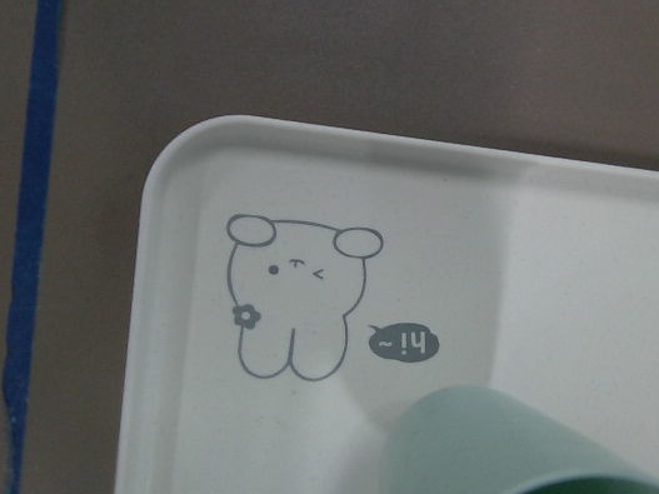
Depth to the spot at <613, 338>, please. roughly 24.0 centimetres
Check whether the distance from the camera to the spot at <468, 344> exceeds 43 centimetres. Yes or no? no
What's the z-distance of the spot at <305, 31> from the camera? roughly 21.5 centimetres
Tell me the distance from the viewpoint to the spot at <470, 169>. roughly 22.3 centimetres
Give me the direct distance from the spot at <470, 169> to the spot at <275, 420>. roughly 12.5 centimetres
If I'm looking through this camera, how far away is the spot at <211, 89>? roughly 21.5 centimetres
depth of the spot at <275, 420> roughly 23.1 centimetres
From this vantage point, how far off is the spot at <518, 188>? roughly 22.7 centimetres
